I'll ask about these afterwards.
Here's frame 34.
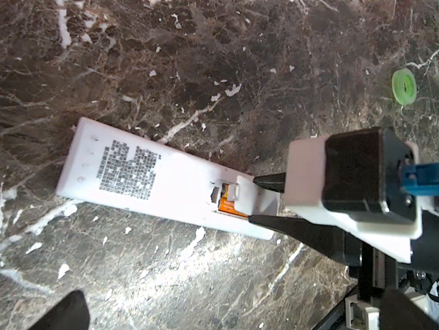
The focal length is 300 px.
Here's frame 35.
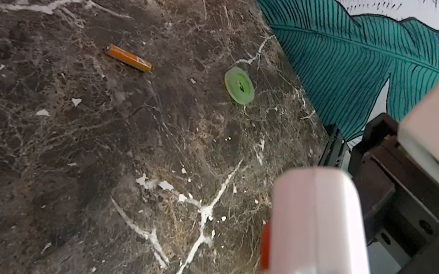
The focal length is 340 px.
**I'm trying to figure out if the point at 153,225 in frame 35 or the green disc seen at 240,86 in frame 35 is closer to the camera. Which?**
Of the point at 153,225 in frame 35 and the green disc seen at 240,86 in frame 35, the camera is closer to the point at 153,225 in frame 35.

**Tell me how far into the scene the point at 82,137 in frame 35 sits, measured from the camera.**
The point at 82,137 in frame 35 has a depth from the camera of 0.31 meters.

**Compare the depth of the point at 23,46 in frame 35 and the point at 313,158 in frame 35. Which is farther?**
Of the point at 23,46 in frame 35 and the point at 313,158 in frame 35, the one sitting further away is the point at 313,158 in frame 35.

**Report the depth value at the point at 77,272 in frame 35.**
The distance between the lens and the point at 77,272 in frame 35 is 0.27 meters.

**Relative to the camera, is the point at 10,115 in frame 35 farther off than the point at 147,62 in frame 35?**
no

